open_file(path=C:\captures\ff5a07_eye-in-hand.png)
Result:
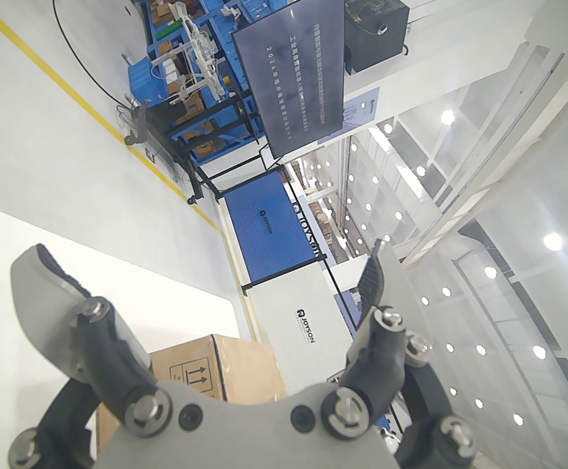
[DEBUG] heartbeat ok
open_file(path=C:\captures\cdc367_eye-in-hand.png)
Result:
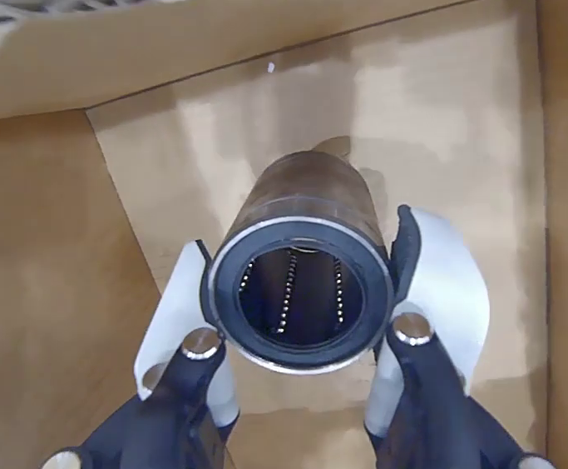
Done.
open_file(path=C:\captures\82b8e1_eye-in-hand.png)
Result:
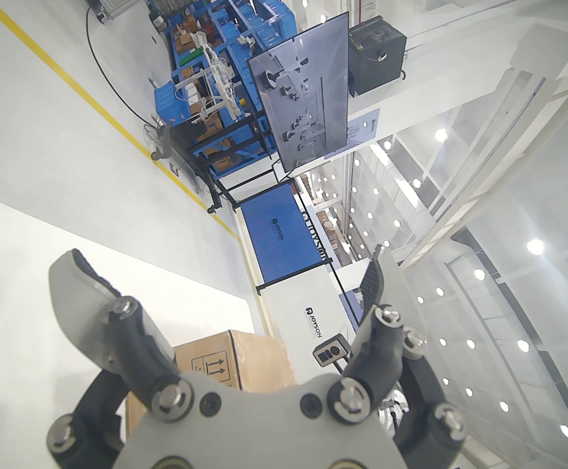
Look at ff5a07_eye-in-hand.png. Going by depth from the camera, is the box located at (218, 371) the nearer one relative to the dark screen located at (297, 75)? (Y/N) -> Y.
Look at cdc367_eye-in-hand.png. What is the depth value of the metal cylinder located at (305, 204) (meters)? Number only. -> 0.10
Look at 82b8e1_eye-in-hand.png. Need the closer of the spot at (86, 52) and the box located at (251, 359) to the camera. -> box located at (251, 359)
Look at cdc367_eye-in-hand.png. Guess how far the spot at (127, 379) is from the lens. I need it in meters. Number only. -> 0.20
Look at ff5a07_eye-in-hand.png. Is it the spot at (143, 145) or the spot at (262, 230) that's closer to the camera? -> spot at (143, 145)
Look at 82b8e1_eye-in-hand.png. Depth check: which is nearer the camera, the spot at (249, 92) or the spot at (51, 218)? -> spot at (51, 218)
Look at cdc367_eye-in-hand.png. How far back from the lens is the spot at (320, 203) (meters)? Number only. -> 0.10
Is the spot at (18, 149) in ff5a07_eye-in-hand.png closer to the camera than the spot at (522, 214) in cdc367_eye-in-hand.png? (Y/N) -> N.
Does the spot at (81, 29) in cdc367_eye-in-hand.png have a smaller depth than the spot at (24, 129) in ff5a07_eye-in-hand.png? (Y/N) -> Y.
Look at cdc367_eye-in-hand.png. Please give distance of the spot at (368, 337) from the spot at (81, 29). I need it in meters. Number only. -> 0.09
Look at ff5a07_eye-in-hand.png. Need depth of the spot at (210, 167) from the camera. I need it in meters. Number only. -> 3.40
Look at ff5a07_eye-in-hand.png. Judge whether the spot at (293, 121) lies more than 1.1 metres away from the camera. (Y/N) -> Y.
